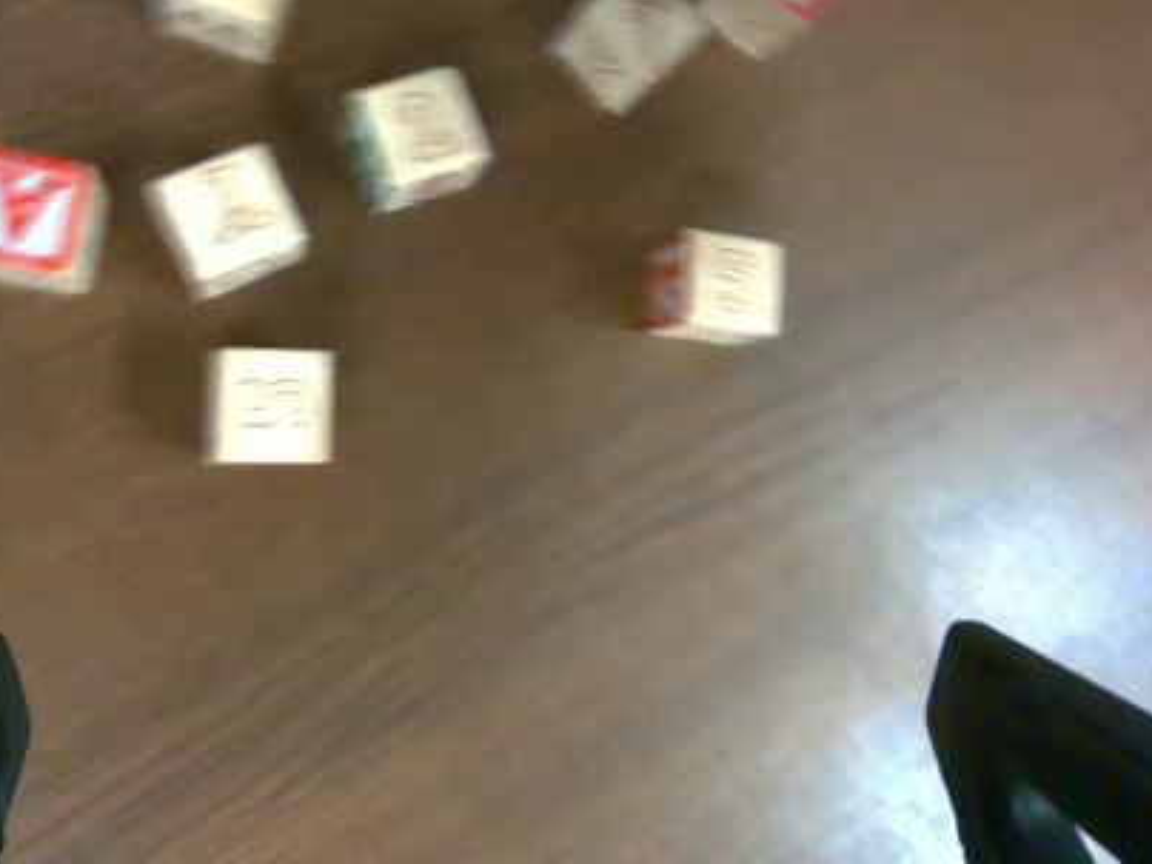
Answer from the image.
Query: How about the plain-faced block, does it exceed 7 centimeters across?
Result: no
Query: Can you tell how far the plain-faced block is from the camera? No need to be exact.
Result: roughly 25 centimeters
